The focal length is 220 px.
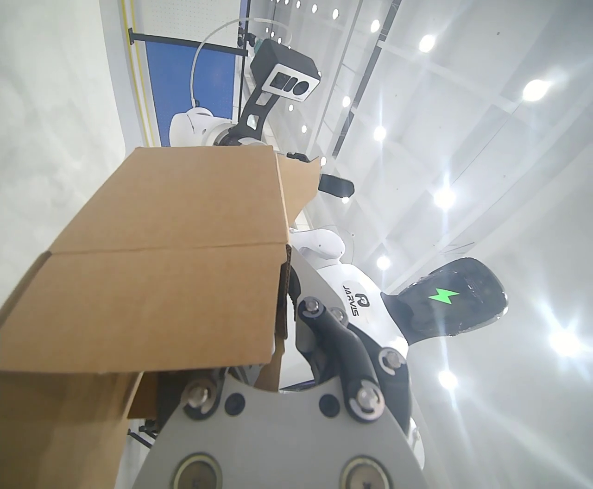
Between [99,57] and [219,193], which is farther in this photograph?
[99,57]

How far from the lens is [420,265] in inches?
171.19

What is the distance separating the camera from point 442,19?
3.314m

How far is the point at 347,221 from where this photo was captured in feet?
18.763

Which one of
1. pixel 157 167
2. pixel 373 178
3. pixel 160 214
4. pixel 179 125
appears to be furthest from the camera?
pixel 373 178

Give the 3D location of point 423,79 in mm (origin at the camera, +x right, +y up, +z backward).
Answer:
(2615, 3147, -3903)

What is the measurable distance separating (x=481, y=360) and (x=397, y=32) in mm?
6001

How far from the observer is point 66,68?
11.35 inches

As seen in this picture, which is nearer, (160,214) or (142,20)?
(160,214)

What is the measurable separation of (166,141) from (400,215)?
4.510m

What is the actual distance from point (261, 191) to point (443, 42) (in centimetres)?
559.3

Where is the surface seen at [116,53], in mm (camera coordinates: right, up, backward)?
(-1515, 1771, -1829)

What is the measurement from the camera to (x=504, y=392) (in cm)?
287.6

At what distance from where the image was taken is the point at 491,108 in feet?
10.869

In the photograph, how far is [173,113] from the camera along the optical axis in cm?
262.8

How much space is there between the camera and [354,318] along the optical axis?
436 millimetres

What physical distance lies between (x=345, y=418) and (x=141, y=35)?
3203 mm

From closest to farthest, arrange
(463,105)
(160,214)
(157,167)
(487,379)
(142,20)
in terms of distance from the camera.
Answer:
(160,214) → (157,167) → (142,20) → (487,379) → (463,105)

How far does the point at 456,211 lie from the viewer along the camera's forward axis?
4.010 metres

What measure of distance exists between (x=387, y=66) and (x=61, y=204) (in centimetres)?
599.1

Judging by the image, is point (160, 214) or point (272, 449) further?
point (160, 214)

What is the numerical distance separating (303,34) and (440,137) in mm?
4642

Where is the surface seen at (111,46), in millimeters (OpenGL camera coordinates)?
(-1485, 1744, -1722)
